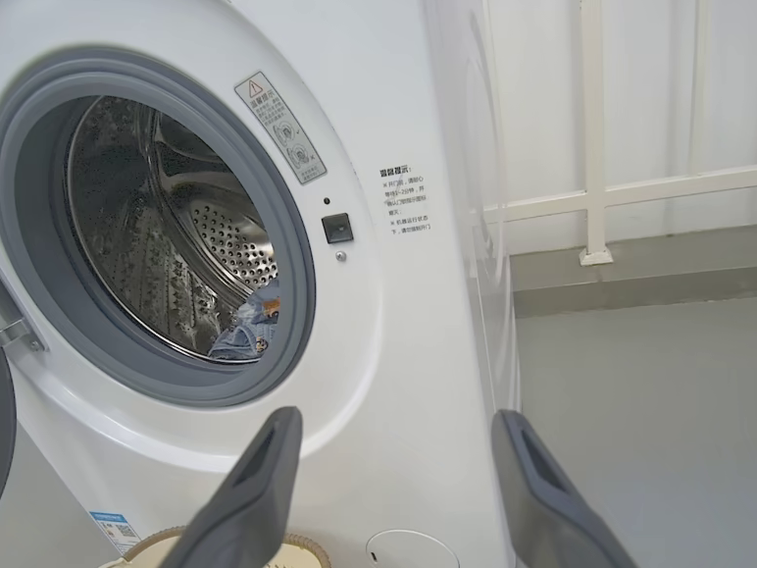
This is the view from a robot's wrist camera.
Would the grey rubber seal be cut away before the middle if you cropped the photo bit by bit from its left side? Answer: yes
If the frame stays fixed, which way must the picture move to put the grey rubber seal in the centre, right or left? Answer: right
